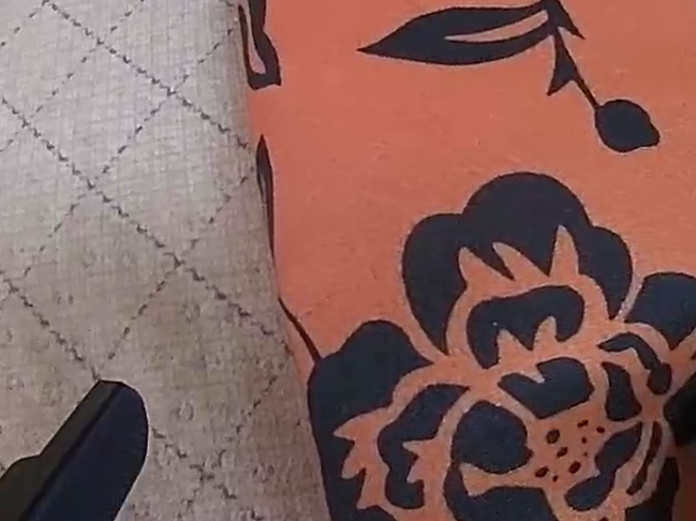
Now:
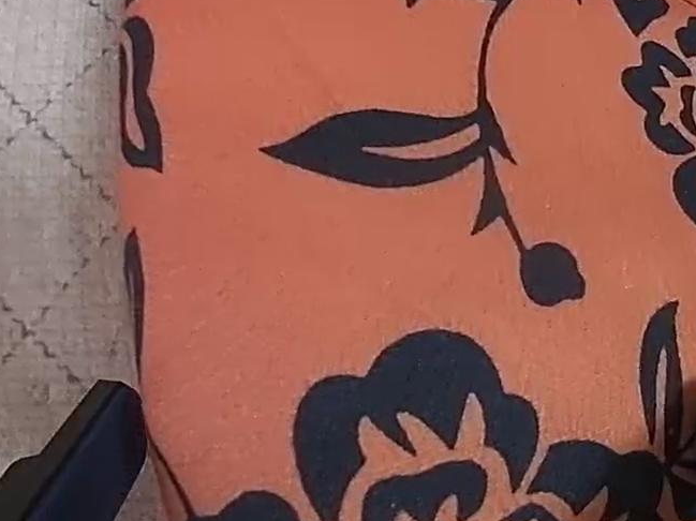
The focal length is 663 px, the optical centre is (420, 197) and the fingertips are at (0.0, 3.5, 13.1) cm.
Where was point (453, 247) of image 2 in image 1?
[532, 107]
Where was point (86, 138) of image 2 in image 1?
[221, 101]
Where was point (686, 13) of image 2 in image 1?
out of view
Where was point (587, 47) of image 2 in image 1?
out of view
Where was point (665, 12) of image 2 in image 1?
out of view
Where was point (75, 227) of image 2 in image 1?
[217, 172]
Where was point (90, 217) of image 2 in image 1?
[230, 162]
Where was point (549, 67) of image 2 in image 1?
out of view
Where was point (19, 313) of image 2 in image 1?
[171, 247]
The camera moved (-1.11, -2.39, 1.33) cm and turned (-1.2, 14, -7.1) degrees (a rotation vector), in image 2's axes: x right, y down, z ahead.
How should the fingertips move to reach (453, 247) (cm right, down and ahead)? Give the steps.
Same point in image 1: (532, 107)
Lens distortion: small
With the camera's turn undone = (532, 107) rotated by (1.2, -14, 7.1) degrees = (380, 98)
Shift in y = 98 - 247 = -149 px
Pixels from centre = 98 - 197 = -99 px
Depth = (focal length * move down - pixels from centre * move ahead) / shift = (663 * (-2.39) - (-99) * 1.33) / (-149) = (-1584.57 - (-131.67)) / (-149) = -1452.9 / (-149) = 9.8 cm
Right of the camera = (x - centre x) * depth / focal length = (453 - 420) * 9.8 / 663 = 0.5 cm
Down from the camera = (y - centre y) * depth / focal length = (247 - 197) * 9.8 / 663 = 0.7 cm
From the fingertips = (right, down, depth) - fingertips = (0.5, 0.7, 9.8) - (0.0, 3.5, 13.1) = (0.5, -2.8, -3.3) cm
Between the fingers? no
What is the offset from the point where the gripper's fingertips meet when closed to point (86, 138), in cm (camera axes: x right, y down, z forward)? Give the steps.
Same point in image 1: (221, 101)
Lens distortion: significant, but it mostly cancels in the depth
With the camera's turn undone = (221, 101) rotated by (1.2, -14, 7.1) degrees = (42, 38)
Shift in y = 38 - 138 = -100 px
Pixels from centre = 38 - 197 = -159 px
Depth = (focal length * move down - pixels from centre * move ahead) / shift = (663 * (-2.39) - (-159) * 1.33) / (-100) = (-1584.57 - (-211.47)) / (-100) = -1373.1 / (-100) = 13.7 cm
Right of the camera ~ -7.6 cm
Down from the camera ~ -1.3 cm
From the fingertips = (right, down, depth) - fingertips = (-7.6, -1.3, 13.7) - (0.0, 3.5, 13.1) = (-7.6, -4.8, 0.6) cm
Between the fingers? no
